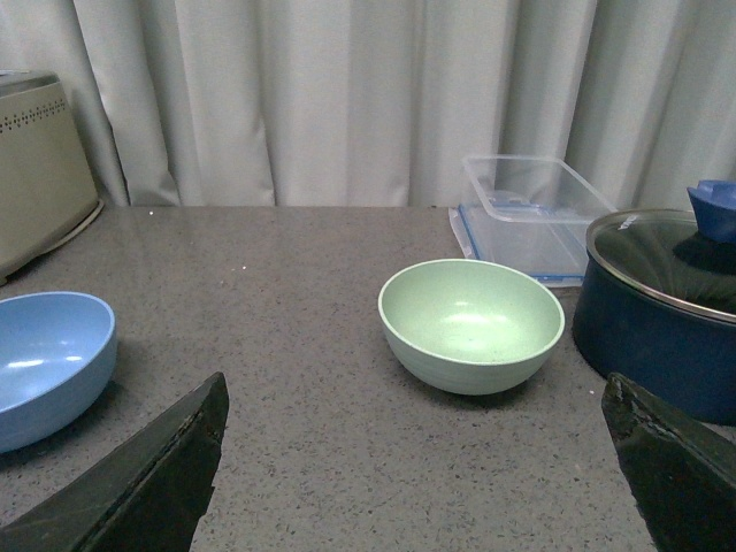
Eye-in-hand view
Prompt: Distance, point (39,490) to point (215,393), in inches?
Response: 10.8

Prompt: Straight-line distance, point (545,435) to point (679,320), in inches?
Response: 4.5

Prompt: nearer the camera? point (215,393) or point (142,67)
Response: point (215,393)

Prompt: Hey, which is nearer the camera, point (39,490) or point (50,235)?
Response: point (39,490)

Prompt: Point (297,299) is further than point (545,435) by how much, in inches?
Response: 5.9

